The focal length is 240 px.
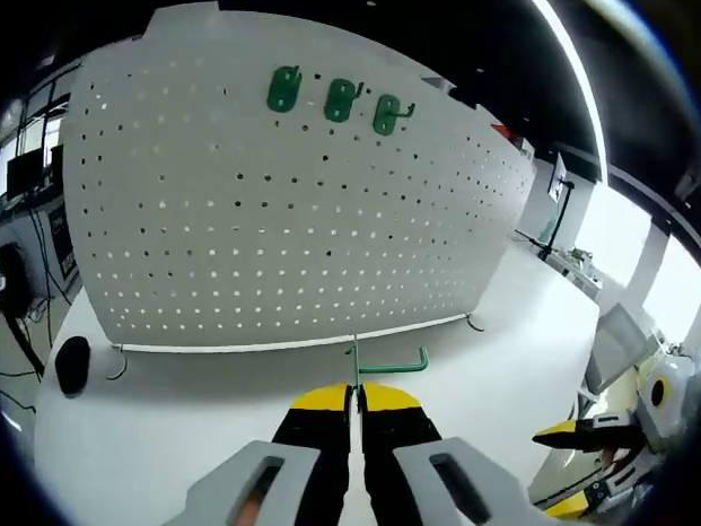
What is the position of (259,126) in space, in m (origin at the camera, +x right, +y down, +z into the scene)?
(-0.079, -0.118, 0.172)

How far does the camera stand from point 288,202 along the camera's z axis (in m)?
0.221

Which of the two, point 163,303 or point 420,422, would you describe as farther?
point 163,303

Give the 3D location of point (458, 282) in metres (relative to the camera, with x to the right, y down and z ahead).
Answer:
(0.203, 0.036, 0.415)

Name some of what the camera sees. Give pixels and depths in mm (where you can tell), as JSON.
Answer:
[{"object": "white pegboard mounting plate", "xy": [270, 208], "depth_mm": 217}, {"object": "green hook", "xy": [387, 369]}]

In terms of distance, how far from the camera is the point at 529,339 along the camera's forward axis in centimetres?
47.1

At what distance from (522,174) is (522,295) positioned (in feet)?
1.826

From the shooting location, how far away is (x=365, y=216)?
0.865 feet

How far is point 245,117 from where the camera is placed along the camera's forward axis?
0.163 metres

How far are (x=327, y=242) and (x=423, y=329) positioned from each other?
28.3 cm

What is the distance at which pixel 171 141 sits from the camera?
142mm

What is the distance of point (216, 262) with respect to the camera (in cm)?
22.0

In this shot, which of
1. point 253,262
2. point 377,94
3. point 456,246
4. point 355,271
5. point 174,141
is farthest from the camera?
point 456,246

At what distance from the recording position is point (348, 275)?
298mm

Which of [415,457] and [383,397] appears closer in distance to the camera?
[415,457]

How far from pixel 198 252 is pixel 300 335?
183mm

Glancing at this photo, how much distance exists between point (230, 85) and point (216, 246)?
6.10 inches

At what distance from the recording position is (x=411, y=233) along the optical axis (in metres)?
0.303
